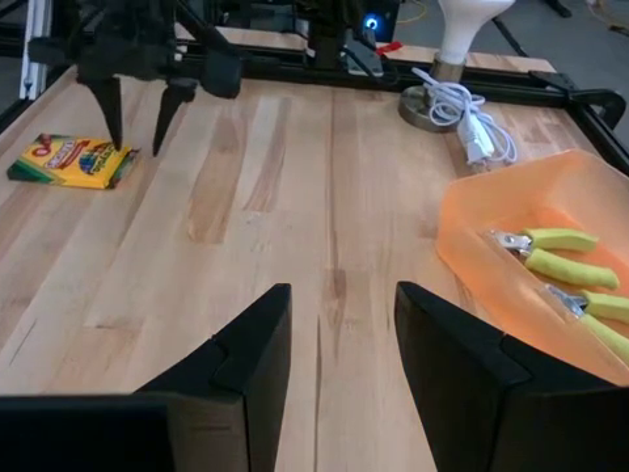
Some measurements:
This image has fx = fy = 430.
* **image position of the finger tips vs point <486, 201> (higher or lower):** lower
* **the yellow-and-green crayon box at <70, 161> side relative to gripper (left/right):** left
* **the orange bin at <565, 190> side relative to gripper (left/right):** right
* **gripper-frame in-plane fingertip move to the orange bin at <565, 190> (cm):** 25.0 right / 5.9 down
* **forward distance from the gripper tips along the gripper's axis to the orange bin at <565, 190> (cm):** 32.7
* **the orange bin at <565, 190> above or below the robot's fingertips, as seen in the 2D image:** above
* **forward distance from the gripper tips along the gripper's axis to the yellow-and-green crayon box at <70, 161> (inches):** 13.0
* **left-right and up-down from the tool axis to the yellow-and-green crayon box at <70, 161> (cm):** 25.5 left / 3.0 down
